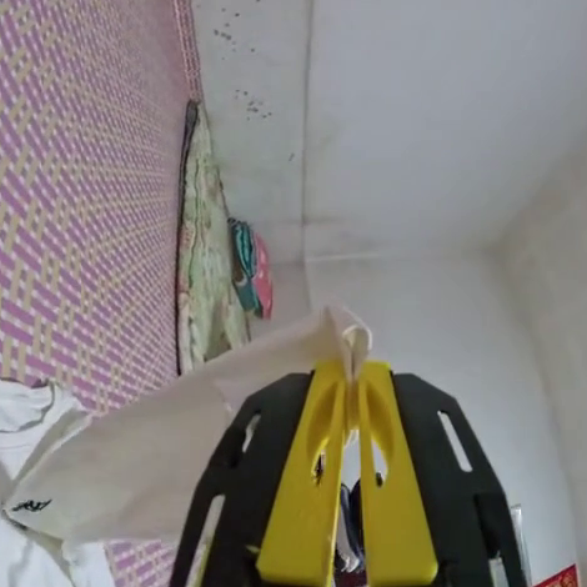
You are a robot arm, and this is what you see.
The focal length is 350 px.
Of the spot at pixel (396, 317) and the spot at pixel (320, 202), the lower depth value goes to the spot at pixel (320, 202).
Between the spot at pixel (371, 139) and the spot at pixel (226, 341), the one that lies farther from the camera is the spot at pixel (371, 139).
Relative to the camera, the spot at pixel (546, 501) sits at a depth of 2.22 metres.
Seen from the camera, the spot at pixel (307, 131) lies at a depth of 2.01 metres.
